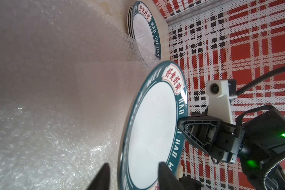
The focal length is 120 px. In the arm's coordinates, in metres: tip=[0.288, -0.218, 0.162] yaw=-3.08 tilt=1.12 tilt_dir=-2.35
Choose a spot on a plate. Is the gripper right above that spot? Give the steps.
Plate: at (151, 134)
Where the gripper would land: (49, 149)
Error right in the image ≈ 0.085 m
Error up in the image ≈ 0.019 m
Image right, in the arm's axes = (cos(yaw), sin(yaw)) = (cos(-3.08), sin(-3.08)) = (-0.998, -0.062)
Image up, in the arm's axes = (-sin(yaw), cos(yaw)) = (0.062, -0.998)
Move = error right · image right + error up · image up = 0.085 · (-0.998, -0.062) + 0.019 · (0.062, -0.998) = (-0.084, -0.024) m
Target = tip + move = (0.288, -0.218) + (-0.084, -0.024) = (0.204, -0.242) m
Length of the move = √((-0.084)² + (-0.024)²) = 0.087 m
Lined up (within 0.02 m)? 0.087 ≥ 0.02, so no
